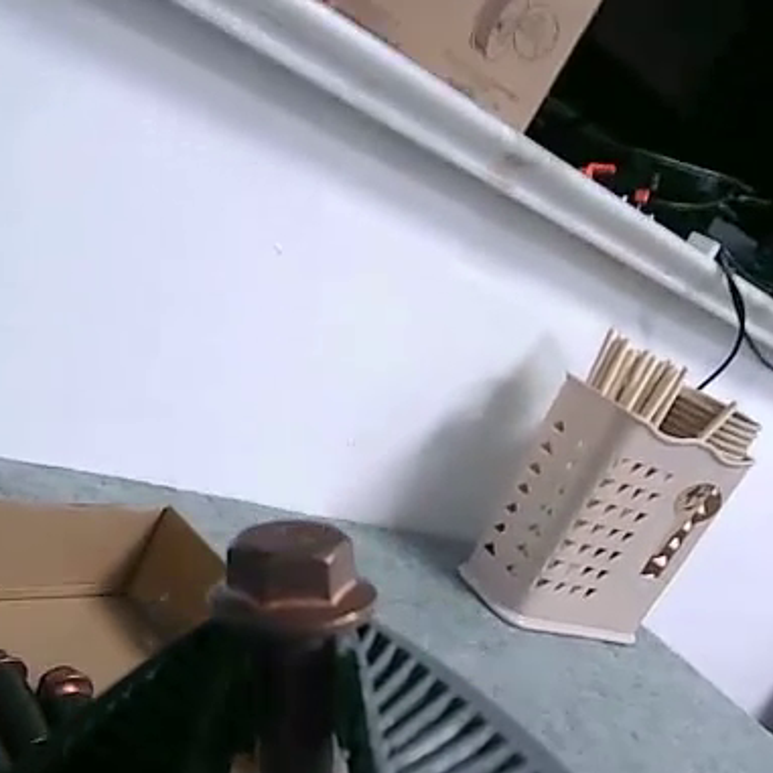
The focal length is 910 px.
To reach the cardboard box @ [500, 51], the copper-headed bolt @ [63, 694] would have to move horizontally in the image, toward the right.
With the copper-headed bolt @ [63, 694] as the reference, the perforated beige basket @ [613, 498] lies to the right in the picture.
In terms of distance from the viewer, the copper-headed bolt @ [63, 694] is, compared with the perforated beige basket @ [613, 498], closer.
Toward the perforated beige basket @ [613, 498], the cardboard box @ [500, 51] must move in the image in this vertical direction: down.
